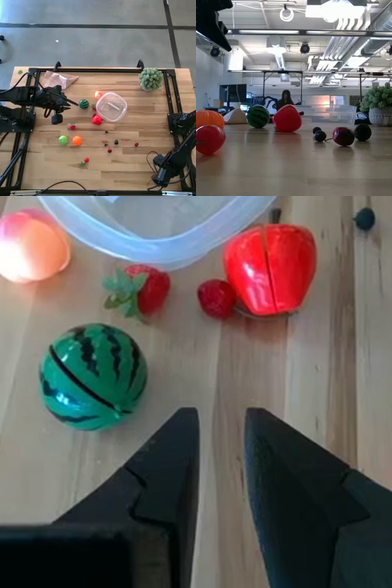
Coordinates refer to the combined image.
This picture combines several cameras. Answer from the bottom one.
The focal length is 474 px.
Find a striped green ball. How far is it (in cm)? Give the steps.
Location: (94, 375)
Opposite edges: (40, 376), (146, 376)
Apparent span = 146 - 40 = 106 px
Real span ~ 5.8 cm
Distance = focal length * real span / apparent span = 474 * 5.8 / 106 = 25.9 cm
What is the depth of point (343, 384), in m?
0.29
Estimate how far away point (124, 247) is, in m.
0.34
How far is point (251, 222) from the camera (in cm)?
34.3
